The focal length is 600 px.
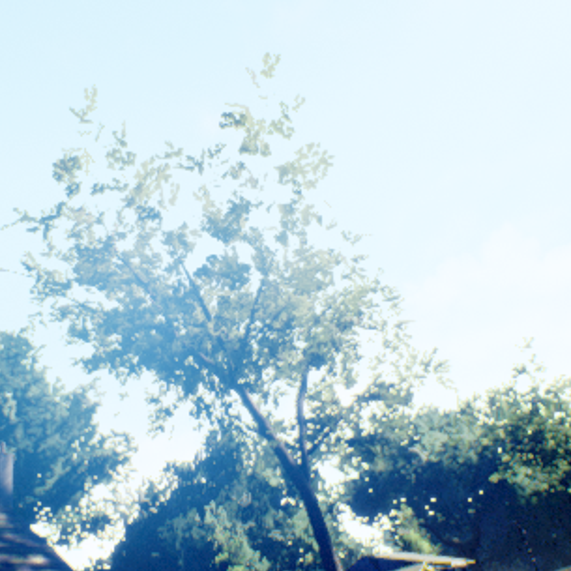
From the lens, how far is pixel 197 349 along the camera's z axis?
23.6m

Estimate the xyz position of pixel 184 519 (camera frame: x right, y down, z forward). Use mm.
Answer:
(-11682, 25965, 66792)

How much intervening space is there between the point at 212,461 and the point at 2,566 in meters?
61.7

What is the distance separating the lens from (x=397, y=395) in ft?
79.8

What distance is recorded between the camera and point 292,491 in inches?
3134

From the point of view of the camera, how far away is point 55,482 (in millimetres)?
55668

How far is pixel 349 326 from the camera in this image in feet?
102

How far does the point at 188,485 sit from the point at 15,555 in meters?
57.9

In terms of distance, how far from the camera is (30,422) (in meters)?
53.3

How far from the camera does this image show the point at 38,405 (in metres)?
52.4

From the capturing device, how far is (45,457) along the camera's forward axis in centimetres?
5575

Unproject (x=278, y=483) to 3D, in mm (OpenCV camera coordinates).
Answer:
(-1537, 24491, 75481)

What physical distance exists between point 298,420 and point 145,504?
60.2 meters

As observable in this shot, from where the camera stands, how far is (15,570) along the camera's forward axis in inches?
701

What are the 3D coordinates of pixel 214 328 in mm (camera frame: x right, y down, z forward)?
(-2711, 1578, 21531)
